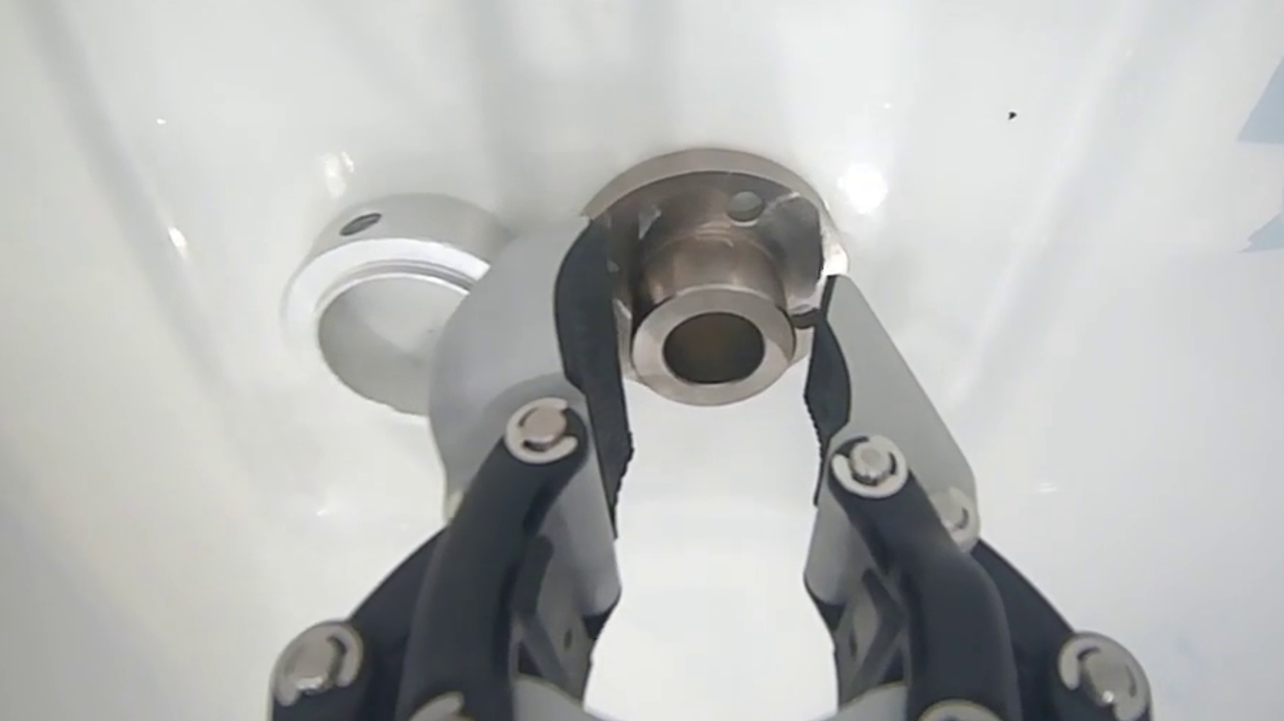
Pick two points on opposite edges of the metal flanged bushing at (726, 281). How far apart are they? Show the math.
True span ~ 4.9 cm
Opposite edges: (695, 153), (754, 394)
Apparent span = sqrt((754 - 695)**2 + (394 - 153)**2) = 248 px
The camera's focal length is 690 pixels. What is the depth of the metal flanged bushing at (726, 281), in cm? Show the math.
Distance = focal length * true span / apparent span = 690 * 4.9 / 248 = 13.6 cm
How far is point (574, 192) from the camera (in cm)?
13.0
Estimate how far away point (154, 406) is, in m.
0.155
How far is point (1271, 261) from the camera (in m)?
0.156
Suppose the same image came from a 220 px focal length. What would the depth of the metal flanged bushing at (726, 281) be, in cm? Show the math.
Distance = focal length * true span / apparent span = 220 * 4.9 / 248 = 4.3 cm
